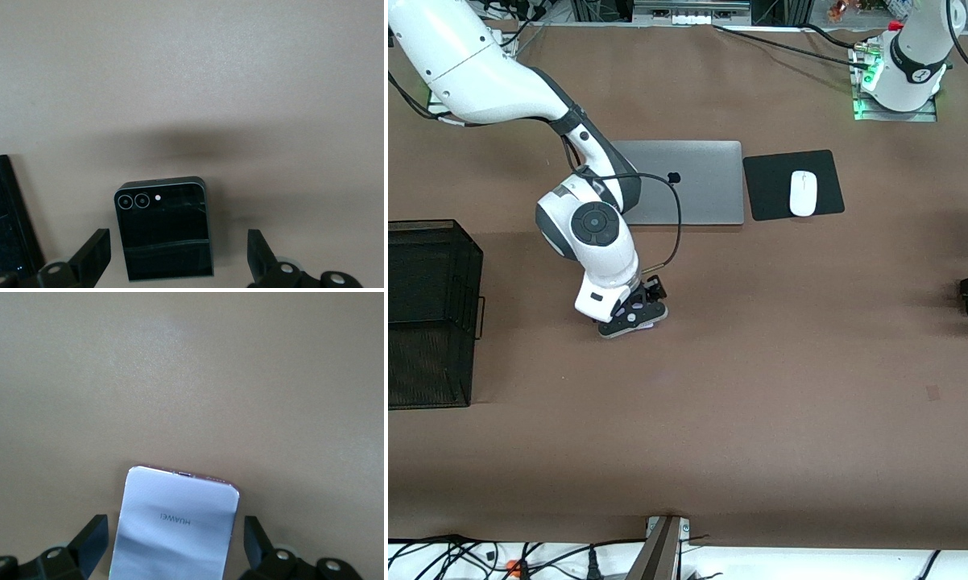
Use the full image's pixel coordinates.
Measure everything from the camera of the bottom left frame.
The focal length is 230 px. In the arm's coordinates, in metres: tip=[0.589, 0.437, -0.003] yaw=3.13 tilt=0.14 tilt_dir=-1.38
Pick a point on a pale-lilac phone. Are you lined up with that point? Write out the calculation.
Pale-lilac phone: at (173, 531)
Going straight down, the gripper lands at: (178, 521)
Gap right in the image ≈ -0.003 m
Gap up in the image ≈ -0.003 m
Image right, in the arm's axes = (cos(yaw), sin(yaw)) = (cos(3.13), sin(3.13)) = (-1.000, 0.012)
Image up, in the arm's axes = (-sin(yaw), cos(yaw)) = (-0.012, -1.000)
Move = gap right × image right + gap up × image up = -0.003 × (-1.000, 0.012) + (-0.003) × (-0.012, -1.000) = (0.003, 0.003) m
Target = tip + move = (0.589, 0.437) + (0.003, 0.003) = (0.592, 0.440) m
Length of the move = √(0.003² + 0.003²) = 0.004 m
Lined up (within 0.02 m)? 0.004 < 0.02, so yes
